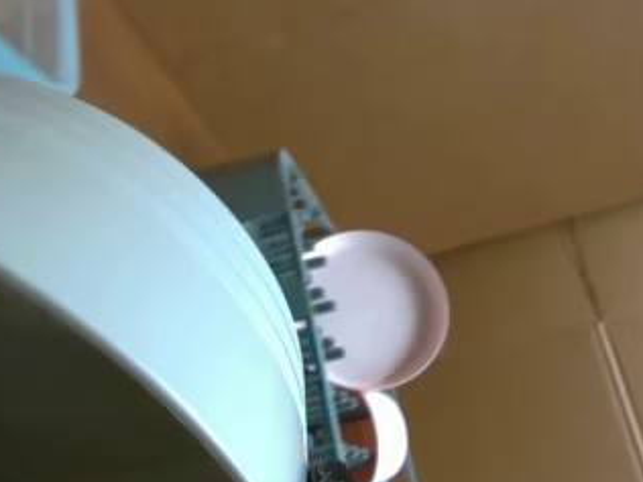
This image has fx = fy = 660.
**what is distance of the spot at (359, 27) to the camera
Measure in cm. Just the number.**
68.1

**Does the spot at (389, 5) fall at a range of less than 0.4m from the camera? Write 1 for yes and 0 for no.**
0

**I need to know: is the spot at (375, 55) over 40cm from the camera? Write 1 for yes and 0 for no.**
1

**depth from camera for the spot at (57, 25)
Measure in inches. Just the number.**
9.0

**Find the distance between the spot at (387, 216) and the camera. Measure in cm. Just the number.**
108.7

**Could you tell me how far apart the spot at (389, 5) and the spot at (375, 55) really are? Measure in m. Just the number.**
0.074

